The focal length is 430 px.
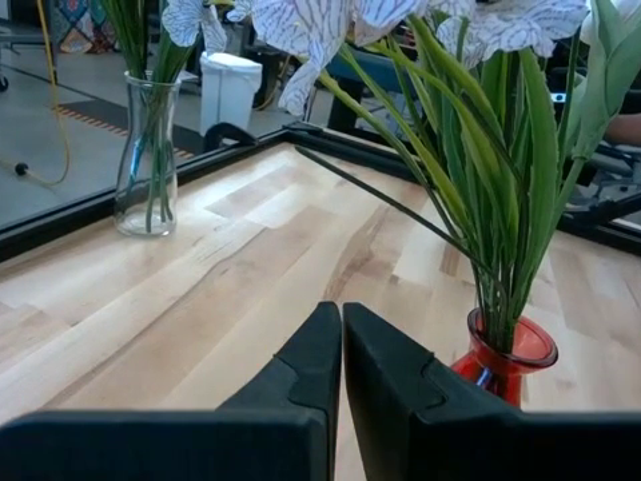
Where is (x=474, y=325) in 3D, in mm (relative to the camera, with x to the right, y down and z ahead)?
(75, 41, 213)

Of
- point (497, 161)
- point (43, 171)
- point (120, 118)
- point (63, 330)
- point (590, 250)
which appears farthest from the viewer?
point (120, 118)

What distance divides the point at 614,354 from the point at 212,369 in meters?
0.367

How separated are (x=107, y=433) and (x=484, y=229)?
16.1 cm

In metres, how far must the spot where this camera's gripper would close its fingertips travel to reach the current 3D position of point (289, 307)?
0.254

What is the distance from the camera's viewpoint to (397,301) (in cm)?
40.4

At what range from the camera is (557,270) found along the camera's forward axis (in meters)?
0.549

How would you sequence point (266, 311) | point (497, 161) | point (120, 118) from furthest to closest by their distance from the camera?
1. point (120, 118)
2. point (266, 311)
3. point (497, 161)

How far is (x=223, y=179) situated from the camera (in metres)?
0.564

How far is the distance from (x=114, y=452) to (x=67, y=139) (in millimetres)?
3312

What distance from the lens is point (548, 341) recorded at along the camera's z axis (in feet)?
0.707

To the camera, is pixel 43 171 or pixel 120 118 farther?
pixel 120 118

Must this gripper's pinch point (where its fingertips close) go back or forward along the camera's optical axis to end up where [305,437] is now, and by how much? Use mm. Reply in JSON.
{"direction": "back", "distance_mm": 75}

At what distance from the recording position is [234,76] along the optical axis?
316.8 centimetres

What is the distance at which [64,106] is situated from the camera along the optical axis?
10.960ft

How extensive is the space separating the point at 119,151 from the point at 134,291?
2828 mm

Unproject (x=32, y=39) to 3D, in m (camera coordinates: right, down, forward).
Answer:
(-2.842, -1.984, 4.125)

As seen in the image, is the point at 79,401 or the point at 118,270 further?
the point at 118,270

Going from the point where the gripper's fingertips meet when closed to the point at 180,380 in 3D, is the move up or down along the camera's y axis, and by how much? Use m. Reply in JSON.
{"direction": "down", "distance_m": 0.068}

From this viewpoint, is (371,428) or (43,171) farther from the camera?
(43,171)

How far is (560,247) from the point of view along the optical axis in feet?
2.020

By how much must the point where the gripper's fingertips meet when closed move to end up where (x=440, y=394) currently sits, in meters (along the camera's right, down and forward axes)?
(0.012, 0.002, -0.048)

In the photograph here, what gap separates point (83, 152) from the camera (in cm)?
267.2

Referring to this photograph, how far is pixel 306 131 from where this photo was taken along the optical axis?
31.72 inches

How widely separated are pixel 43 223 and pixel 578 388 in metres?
0.462

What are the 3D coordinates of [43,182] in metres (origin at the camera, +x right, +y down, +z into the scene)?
(-1.484, -0.311, 2.240)

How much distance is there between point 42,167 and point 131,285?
252.7 cm
